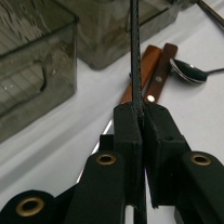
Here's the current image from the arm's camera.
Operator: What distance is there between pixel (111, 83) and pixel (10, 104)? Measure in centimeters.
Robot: 10.0 cm
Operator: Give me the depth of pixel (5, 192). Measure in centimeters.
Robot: 16.6 cm
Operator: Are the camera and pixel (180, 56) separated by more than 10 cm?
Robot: Yes
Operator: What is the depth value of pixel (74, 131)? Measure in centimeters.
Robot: 19.8 cm
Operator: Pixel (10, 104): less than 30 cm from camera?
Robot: Yes
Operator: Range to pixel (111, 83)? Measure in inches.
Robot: 9.1 in
